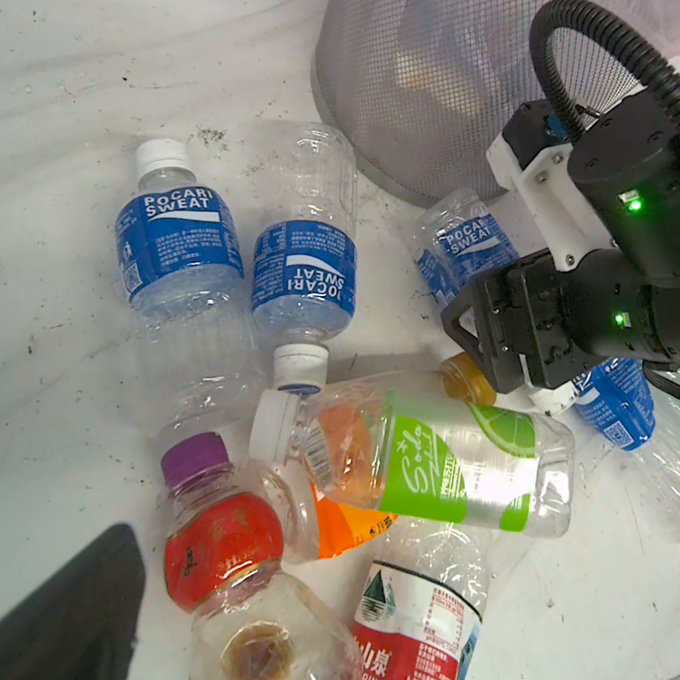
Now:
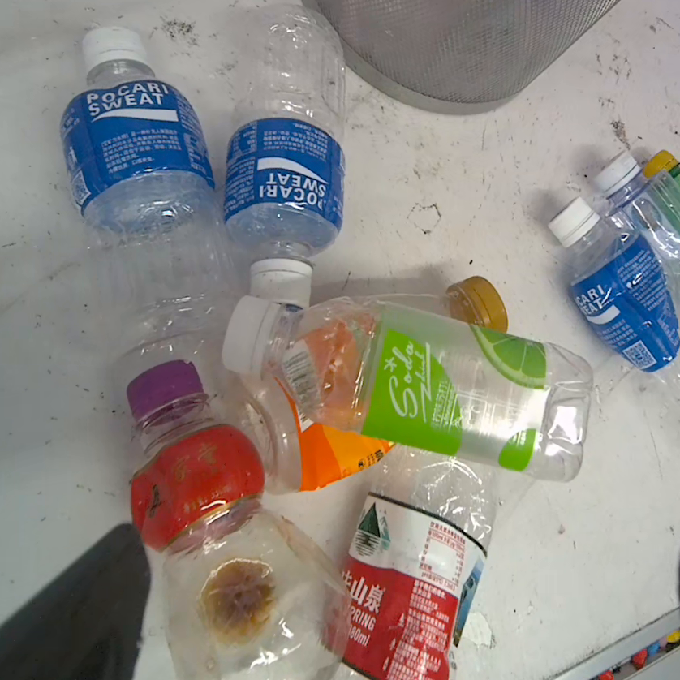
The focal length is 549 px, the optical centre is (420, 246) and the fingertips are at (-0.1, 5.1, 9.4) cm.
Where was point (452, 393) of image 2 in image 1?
[456, 468]
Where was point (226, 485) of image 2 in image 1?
[253, 547]
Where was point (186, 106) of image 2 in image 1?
[224, 208]
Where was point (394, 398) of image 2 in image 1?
[407, 477]
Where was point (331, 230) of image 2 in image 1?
[345, 317]
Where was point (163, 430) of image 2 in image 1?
[194, 497]
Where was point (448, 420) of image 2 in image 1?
[454, 493]
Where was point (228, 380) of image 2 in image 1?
[251, 459]
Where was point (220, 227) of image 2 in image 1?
[249, 314]
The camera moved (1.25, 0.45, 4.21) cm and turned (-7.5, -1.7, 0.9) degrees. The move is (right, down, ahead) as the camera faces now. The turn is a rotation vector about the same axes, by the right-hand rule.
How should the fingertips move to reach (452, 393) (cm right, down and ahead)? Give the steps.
In image 1: (456, 468)
Lens distortion: small
Without the rotation = (456, 468) rotated by (7.5, 1.7, -0.9) degrees = (473, 388)
Parallax in x = 473 - 452 = 21 px
Pixels from centre = 473 - 420 = 53 px
Depth = (focal length · move right - pixels from centre · move ahead) / parallax = (549 · 1.25 - 53 · 4.21) / 21 = (686.25 - 223.13) / 21 = 463.12 / 21 = 22.1 cm
Right of the camera ≈ 1.3 cm
Down from the camera ≈ 5.5 cm
From the fingertips = (right, down, depth) - fingertips = (1.3, 5.5, 22.1) - (-0.1, 5.1, 9.4) = (1.4, 0.4, 12.7) cm
Between the fingers? no
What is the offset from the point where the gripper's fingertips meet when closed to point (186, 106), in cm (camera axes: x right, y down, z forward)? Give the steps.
In image 1: (224, 208)
Lens distortion: small
Without the rotation = (224, 208) rotated by (7.5, 1.7, -0.9) degrees = (238, 138)
Parallax in x = 238 - 186 = 52 px
Pixels from centre = 238 - 420 = -182 px
Depth = (focal length · move right - pixels from centre · move ahead) / parallax = (549 · 1.25 - (-182) · 4.21) / 52 = (686.25 - (-766.22)) / 52 = 1452.47 / 52 = 27.9 cm
Right of the camera ≈ -11.9 cm
Down from the camera ≈ -6.6 cm
From the fingertips = (right, down, depth) - fingertips = (-11.9, -6.6, 27.9) - (-0.1, 5.1, 9.4) = (-11.8, -11.7, 18.5) cm
Between the fingers? no
